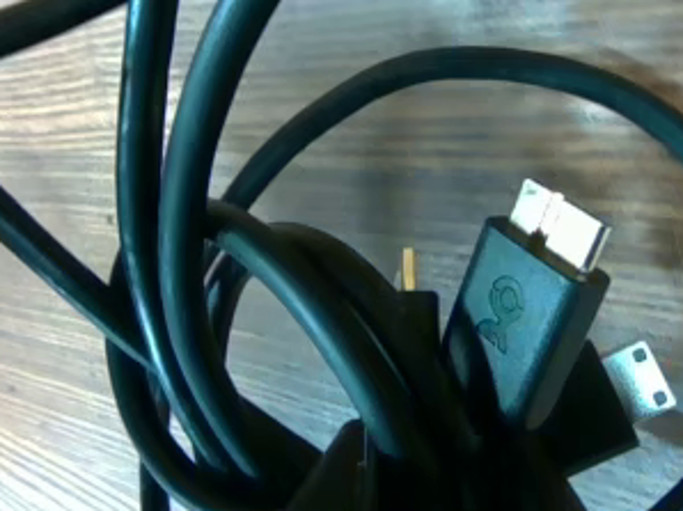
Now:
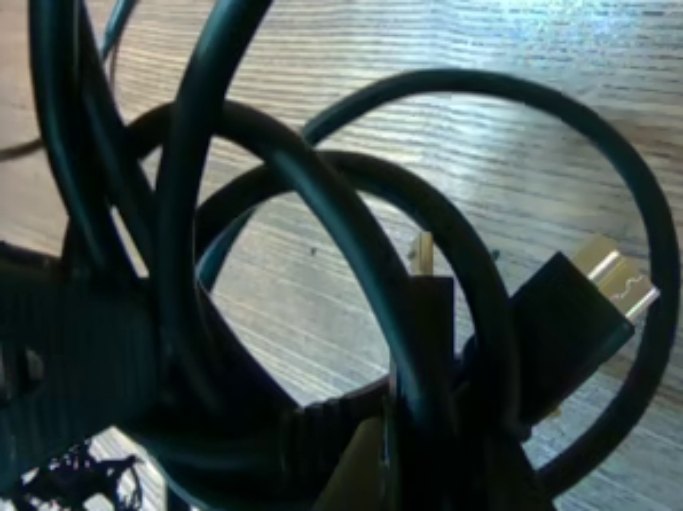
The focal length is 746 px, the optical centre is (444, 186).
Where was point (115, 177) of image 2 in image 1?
moved
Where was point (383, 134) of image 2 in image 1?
hidden
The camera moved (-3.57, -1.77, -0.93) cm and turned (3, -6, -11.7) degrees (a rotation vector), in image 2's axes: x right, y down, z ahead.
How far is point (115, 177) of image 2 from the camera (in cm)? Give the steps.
In image 1: it moved, so can't triangulate
Estimated depth ≈ 10.1 cm
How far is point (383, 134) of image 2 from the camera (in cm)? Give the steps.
In image 1: hidden, so can't triangulate
Estimated depth ≈ 21.8 cm
